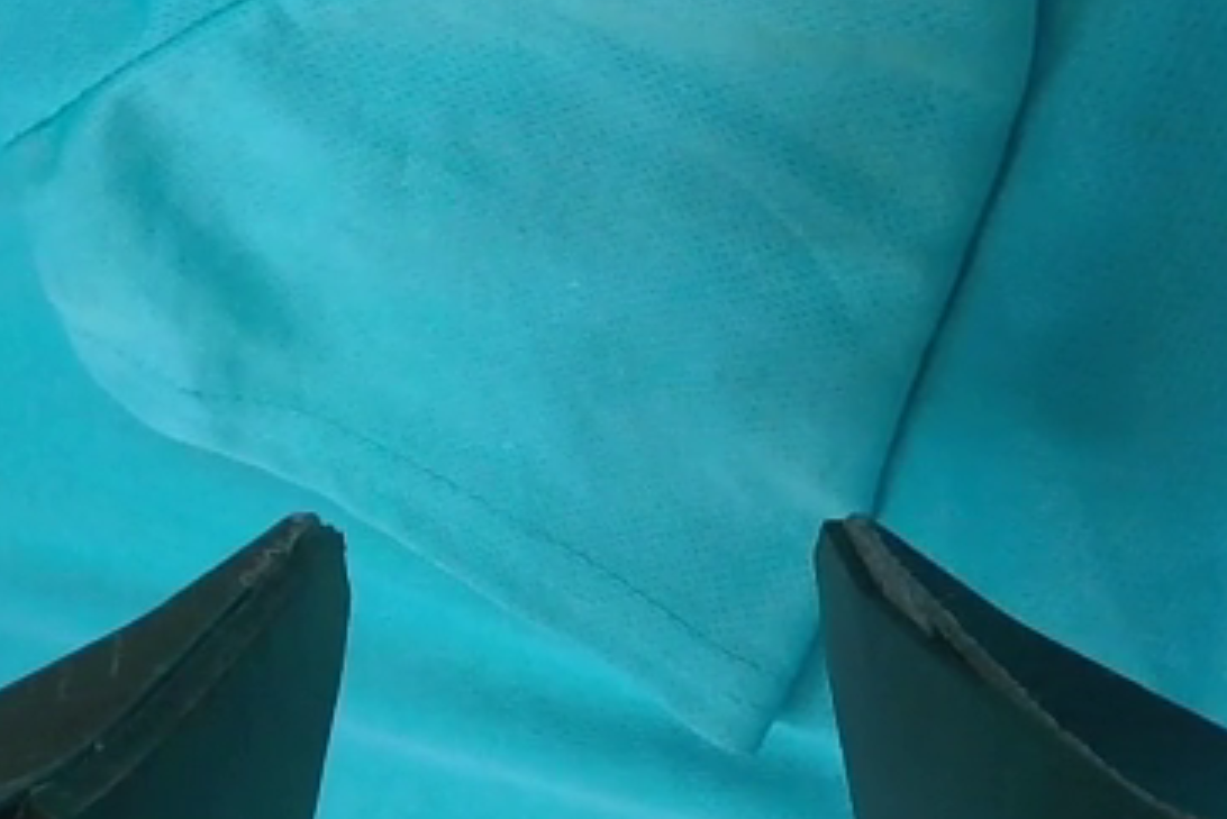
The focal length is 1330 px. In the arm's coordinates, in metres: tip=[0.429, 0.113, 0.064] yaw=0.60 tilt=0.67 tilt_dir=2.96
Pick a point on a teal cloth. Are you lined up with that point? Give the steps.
Teal cloth: pixel (520, 102)
Where the gripper would land if lowered straight down: (743, 387)
Error right in the picture ≈ -0.033 m
Error up in the picture ≈ 0.037 m
Picture right, in the arm's axes = (cos(yaw), sin(yaw)) = (cos(0.60), sin(0.60)) = (0.825, 0.565)
Picture up, in the arm's axes = (-sin(yaw), cos(yaw)) = (-0.565, 0.825)
Move = error right × picture right + error up × picture up = -0.033 × (0.825, 0.565) + 0.037 × (-0.565, 0.825) = (-0.048, 0.012) m
Target = tip + move = (0.429, 0.113) + (-0.048, 0.012) = (0.381, 0.125) m
Distance to move = √((-0.048)² + 0.012²) = 0.049 m
Lined up (within 0.02 m)? 0.049 ≥ 0.02, so no
